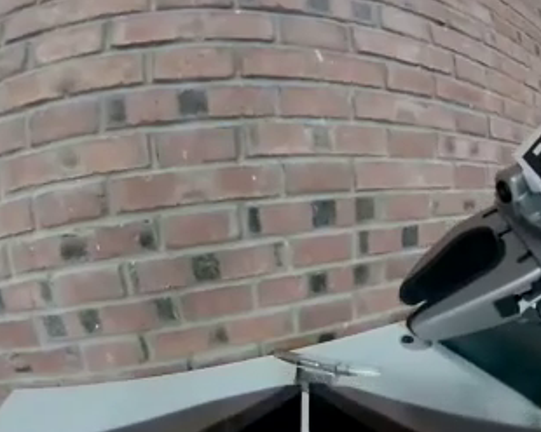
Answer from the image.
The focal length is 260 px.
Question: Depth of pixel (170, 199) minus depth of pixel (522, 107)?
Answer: -14.5 cm

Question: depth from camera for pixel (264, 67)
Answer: 37.4 cm

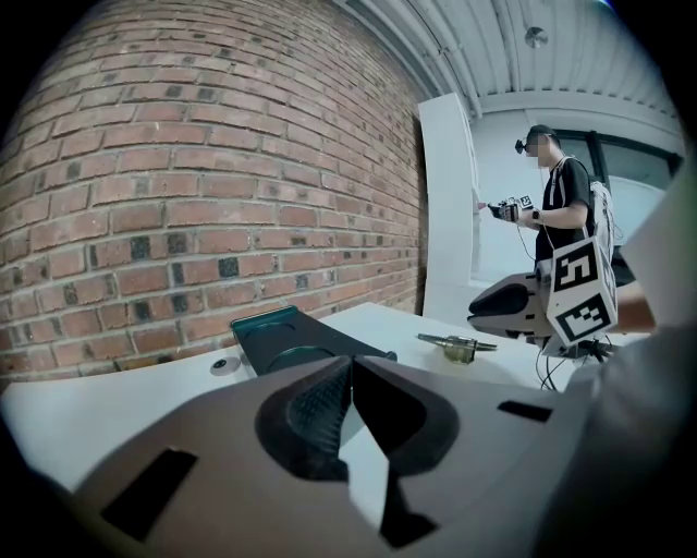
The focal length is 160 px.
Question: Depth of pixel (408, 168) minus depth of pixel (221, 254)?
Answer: 50.8 cm

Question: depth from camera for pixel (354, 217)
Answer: 55.0 cm

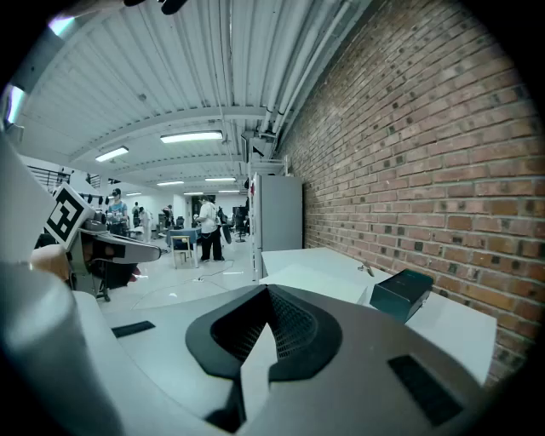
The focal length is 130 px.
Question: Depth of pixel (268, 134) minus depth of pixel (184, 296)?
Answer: 71.5 cm

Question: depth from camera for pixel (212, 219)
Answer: 253.2 cm

